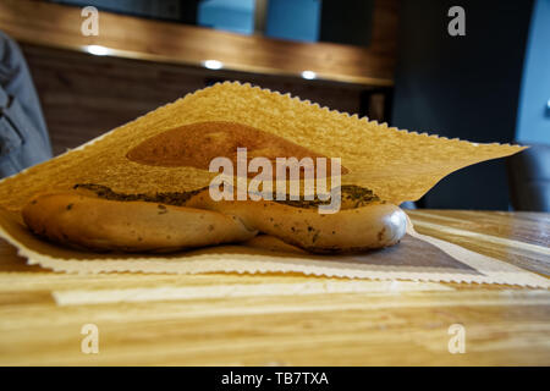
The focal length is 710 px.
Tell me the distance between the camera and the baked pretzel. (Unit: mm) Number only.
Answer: 316
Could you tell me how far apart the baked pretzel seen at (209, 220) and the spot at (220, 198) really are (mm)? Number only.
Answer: 22
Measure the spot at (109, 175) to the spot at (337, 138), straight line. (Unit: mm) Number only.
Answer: 113
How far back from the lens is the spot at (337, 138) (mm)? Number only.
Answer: 330
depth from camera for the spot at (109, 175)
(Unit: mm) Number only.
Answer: 348
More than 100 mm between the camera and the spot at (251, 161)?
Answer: yes
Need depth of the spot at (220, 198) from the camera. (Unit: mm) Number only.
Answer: 336
